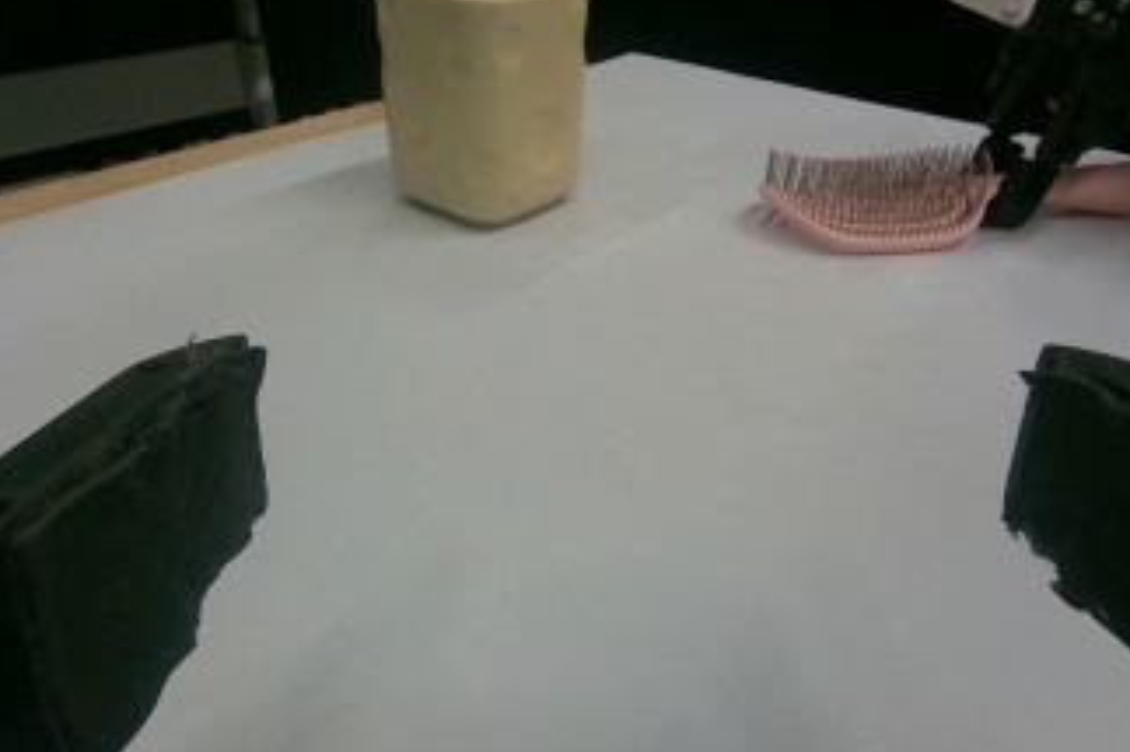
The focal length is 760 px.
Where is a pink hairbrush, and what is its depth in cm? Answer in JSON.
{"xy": [879, 204], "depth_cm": 39.9}
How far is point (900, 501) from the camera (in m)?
0.23
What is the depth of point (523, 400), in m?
0.27
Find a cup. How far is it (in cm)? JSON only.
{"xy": [477, 22], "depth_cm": 32.7}
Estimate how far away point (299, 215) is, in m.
0.40
